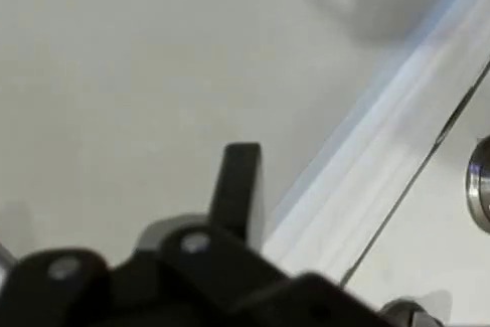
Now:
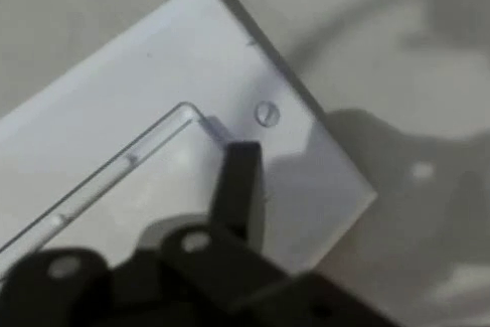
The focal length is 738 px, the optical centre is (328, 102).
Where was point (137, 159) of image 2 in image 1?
out of view
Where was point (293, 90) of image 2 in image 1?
out of view
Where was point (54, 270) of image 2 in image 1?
on the gripper
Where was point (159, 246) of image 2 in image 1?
on the gripper
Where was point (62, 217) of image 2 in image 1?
out of view
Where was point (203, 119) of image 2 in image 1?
out of view
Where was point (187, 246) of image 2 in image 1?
on the gripper
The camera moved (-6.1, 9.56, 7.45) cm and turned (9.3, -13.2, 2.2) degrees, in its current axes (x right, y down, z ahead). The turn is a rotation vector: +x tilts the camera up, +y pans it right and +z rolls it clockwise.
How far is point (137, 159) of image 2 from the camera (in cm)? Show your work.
Match in image 1: out of view, so can't triangulate
Depth by eye ≈ 17.8 cm
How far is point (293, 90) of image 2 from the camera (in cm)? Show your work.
Match in image 1: out of view, so can't triangulate
Depth by eye ≈ 20.6 cm
